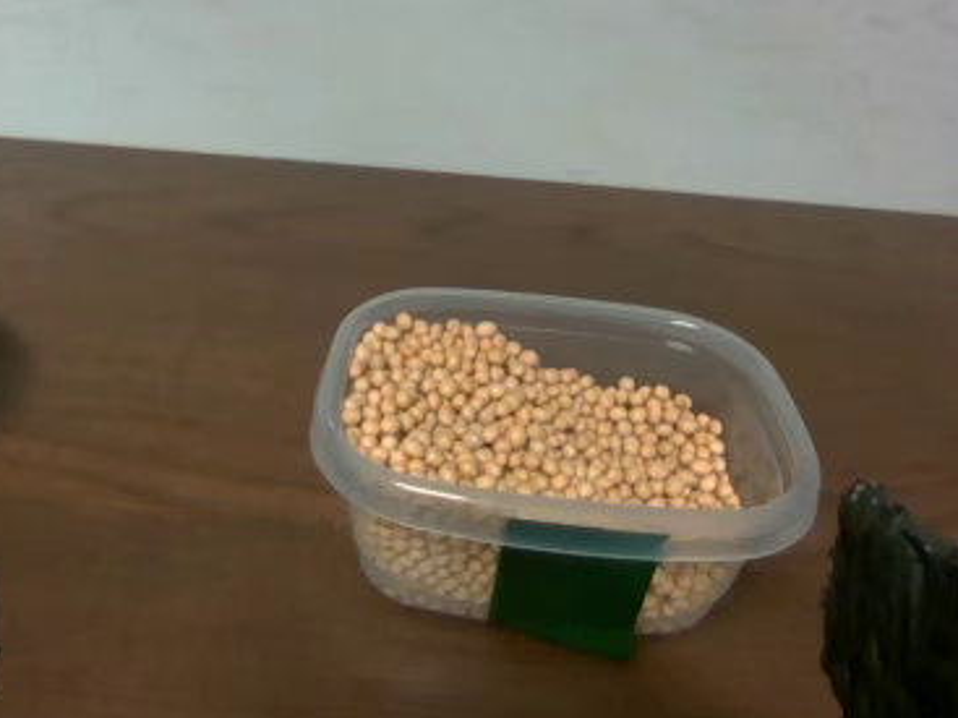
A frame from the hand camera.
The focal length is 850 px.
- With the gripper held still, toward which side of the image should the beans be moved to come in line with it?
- Left.
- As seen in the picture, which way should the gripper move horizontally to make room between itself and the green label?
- Left.
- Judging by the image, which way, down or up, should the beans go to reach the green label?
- Down.
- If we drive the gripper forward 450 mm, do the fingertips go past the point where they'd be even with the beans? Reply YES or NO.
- YES.
